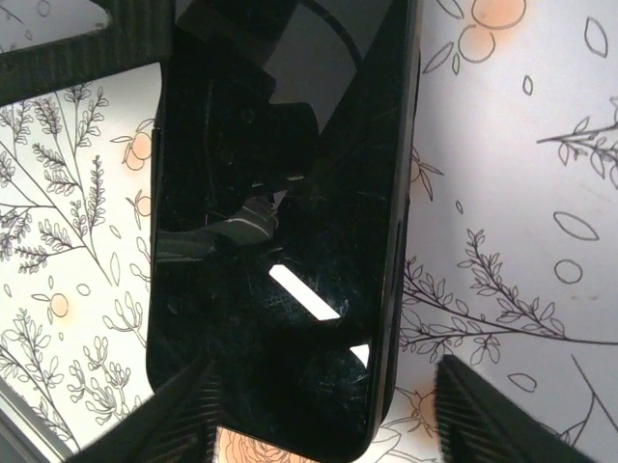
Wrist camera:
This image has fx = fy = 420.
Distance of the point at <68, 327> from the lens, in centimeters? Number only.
15.7

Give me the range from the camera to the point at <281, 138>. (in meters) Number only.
0.101

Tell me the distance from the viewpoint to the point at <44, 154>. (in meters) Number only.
0.158

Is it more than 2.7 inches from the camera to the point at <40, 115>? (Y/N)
Y

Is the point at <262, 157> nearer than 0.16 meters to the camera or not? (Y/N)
Y

